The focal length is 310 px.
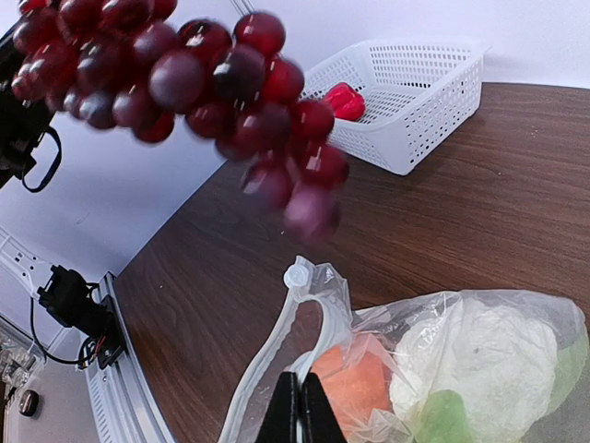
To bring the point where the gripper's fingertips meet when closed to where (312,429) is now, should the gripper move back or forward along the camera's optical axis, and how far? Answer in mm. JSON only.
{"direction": "back", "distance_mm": 32}

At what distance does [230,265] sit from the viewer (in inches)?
17.69

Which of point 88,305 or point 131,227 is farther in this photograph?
point 131,227

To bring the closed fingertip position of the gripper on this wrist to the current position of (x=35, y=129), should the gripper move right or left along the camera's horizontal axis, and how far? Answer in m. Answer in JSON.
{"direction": "left", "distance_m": 0.174}

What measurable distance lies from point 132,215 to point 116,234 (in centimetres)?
6.3

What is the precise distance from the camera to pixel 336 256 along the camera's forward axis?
0.360m

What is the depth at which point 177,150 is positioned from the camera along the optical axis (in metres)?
0.722

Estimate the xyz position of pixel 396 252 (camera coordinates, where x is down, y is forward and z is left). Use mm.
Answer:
(35, 320, -103)

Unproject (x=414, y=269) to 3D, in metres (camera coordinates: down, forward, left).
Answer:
(0.050, 0.294, -0.114)

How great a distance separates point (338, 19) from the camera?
0.602 metres

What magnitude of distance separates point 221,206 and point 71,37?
1.682 ft

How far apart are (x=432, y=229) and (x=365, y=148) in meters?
0.140

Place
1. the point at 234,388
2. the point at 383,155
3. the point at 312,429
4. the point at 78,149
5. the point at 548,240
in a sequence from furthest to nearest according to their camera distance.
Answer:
1. the point at 78,149
2. the point at 383,155
3. the point at 234,388
4. the point at 548,240
5. the point at 312,429

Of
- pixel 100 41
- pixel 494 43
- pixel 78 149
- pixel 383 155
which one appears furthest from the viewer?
pixel 78 149

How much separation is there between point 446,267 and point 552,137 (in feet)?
0.780

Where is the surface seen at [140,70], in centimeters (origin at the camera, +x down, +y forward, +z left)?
(-5.3, 9.3, 5.7)

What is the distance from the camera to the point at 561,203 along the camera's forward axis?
0.797 ft

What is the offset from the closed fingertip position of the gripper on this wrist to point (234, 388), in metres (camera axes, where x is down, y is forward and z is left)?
(0.125, 0.204, 0.071)

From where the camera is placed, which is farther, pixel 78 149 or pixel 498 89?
pixel 78 149

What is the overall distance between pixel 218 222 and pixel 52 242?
431 millimetres

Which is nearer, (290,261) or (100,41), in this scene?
(100,41)

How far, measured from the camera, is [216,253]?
49.1 centimetres

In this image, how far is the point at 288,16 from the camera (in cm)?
68.5

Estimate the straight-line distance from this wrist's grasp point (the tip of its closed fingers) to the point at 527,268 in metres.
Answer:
0.244

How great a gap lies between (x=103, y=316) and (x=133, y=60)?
1.779 feet

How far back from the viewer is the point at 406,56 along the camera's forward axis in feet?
1.615

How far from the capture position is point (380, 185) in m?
0.406
